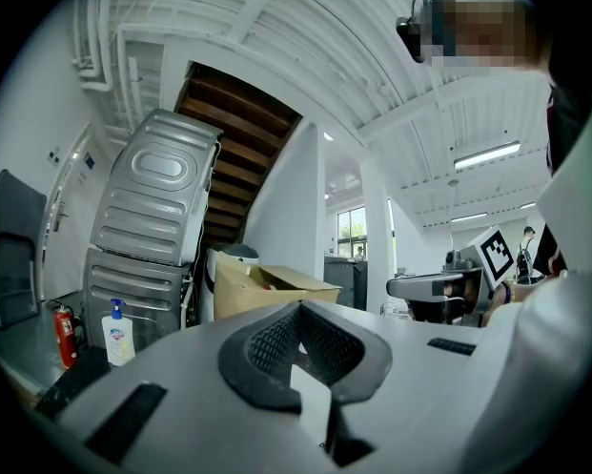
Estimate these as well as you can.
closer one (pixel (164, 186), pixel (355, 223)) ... pixel (164, 186)
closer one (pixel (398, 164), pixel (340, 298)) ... pixel (340, 298)
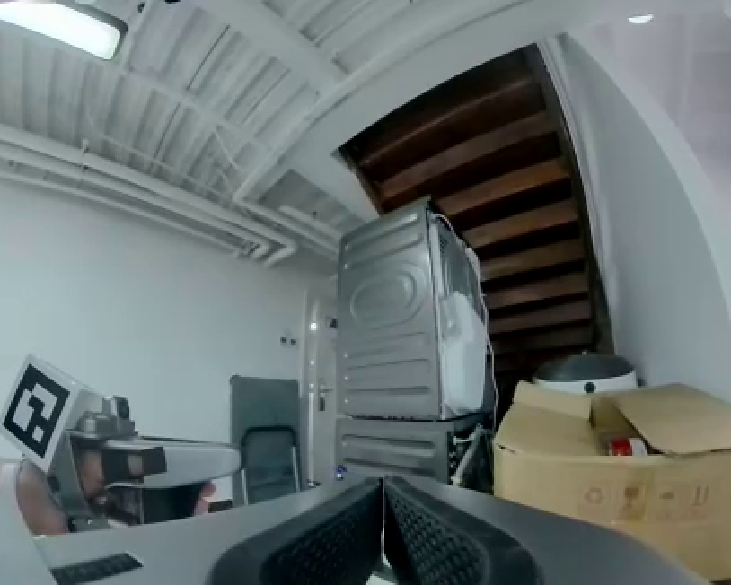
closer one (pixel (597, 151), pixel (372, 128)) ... pixel (597, 151)
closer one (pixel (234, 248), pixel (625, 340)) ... pixel (625, 340)
